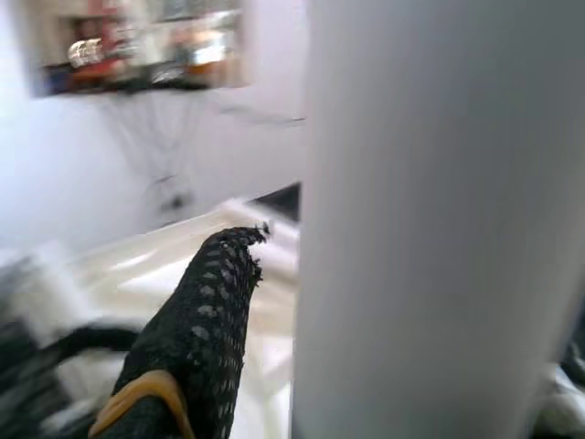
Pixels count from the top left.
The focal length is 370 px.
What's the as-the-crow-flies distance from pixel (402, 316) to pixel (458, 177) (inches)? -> about 0.9 inches
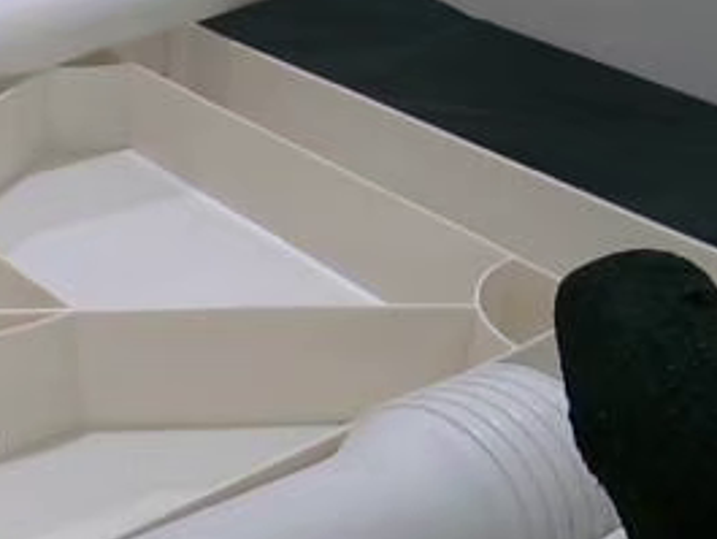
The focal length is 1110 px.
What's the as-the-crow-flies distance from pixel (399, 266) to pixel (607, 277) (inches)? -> about 9.3 inches
